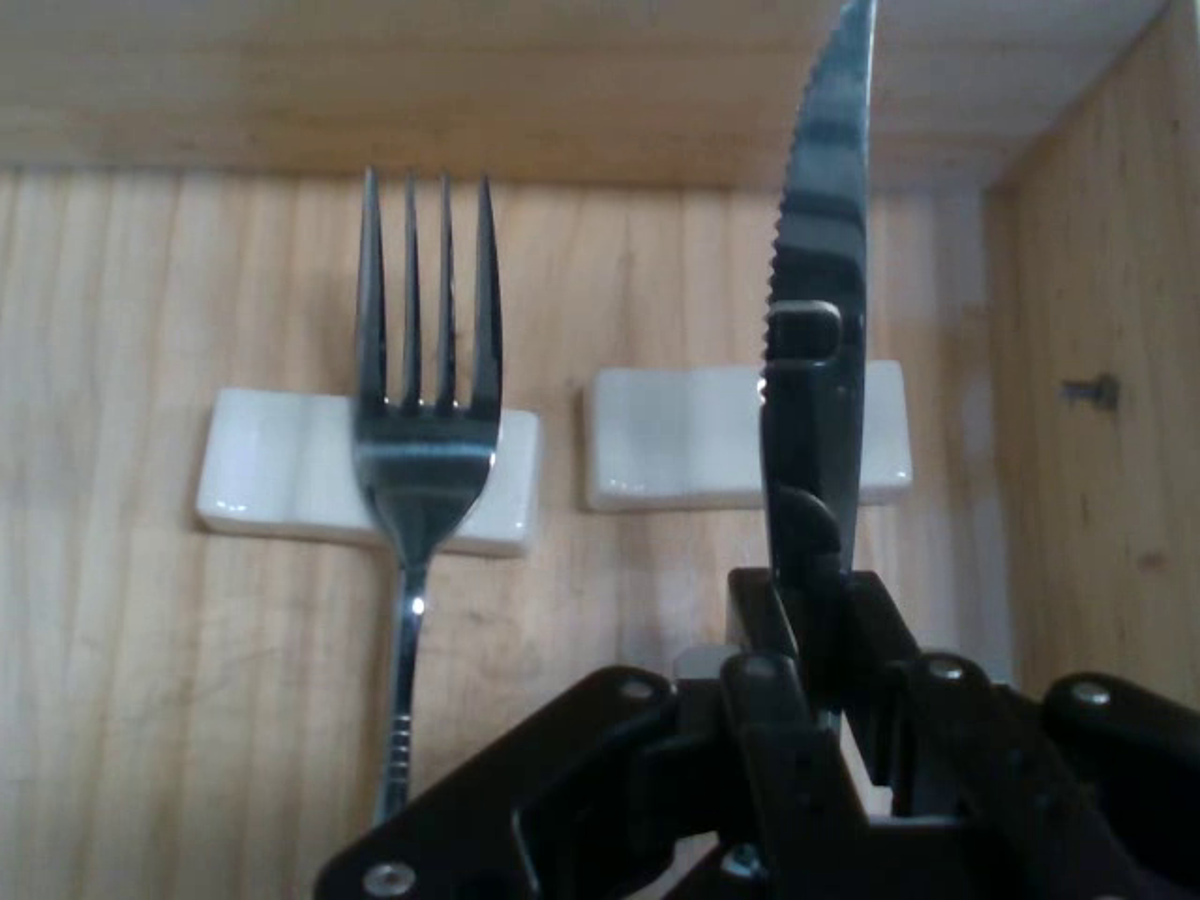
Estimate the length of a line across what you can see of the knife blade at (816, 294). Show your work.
Real size ≈ 1.4 cm
Edge pixels: (769, 292), (864, 296)
Size in pixels = √((864 − 769)² + (296 − 292)²) = 95 px
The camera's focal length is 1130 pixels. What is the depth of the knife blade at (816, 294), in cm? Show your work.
Distance = focal length × real size ÷ size in pixels = 1130 × 1.4 ÷ 95 = 16.7 cm
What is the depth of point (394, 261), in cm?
27.7
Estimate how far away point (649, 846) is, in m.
0.135
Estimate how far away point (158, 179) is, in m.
0.285
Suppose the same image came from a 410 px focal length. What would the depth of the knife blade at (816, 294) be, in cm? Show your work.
Distance = focal length × real size ÷ size in pixels = 410 × 1.4 ÷ 95 = 6.0 cm
